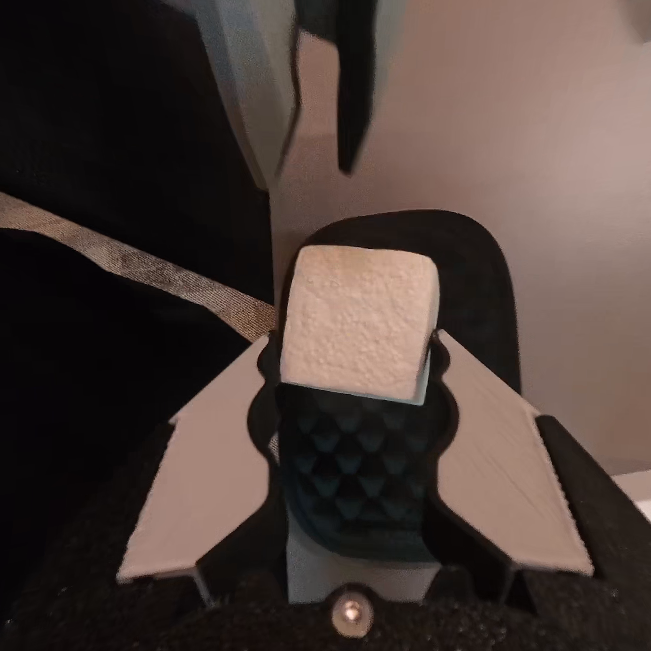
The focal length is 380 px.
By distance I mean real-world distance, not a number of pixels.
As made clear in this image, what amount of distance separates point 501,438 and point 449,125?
0.211 meters

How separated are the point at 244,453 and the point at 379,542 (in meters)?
0.129

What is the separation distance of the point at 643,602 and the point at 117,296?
239 millimetres

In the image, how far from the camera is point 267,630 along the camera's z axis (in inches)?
1.80

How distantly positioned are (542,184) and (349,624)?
9.25 inches

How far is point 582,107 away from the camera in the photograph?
0.217m

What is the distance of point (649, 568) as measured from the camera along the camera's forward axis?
0.053 meters

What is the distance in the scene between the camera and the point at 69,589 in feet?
0.185

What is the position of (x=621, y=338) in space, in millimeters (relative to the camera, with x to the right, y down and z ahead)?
(153, 8, 183)

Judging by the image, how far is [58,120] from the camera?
0.162 m

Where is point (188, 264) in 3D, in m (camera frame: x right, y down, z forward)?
(-0.071, -0.029, 0.212)

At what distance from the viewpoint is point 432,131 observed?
0.236 meters

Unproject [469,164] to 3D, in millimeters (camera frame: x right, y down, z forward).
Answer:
(85, -90, 226)

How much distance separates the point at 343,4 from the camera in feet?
0.439

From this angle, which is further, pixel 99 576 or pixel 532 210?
pixel 532 210

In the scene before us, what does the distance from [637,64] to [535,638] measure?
289 mm

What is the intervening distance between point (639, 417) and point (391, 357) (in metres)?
0.150

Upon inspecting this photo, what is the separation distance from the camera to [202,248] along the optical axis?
0.706 ft

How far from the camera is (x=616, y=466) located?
16.9 cm
